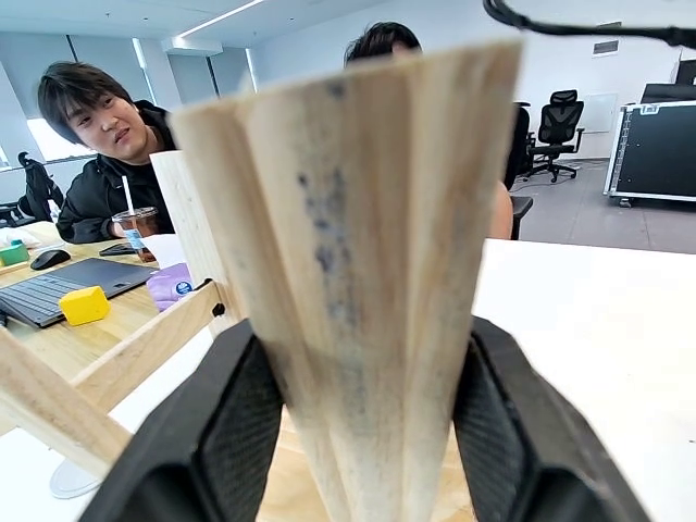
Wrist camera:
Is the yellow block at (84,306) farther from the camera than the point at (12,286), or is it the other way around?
the point at (12,286)
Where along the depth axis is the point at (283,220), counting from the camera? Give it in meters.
about 0.056 m
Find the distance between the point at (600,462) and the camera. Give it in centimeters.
about 5.2 cm
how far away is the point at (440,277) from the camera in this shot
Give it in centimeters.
about 5.9 cm
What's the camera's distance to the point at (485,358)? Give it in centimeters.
about 6.6 cm
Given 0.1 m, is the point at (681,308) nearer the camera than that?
no
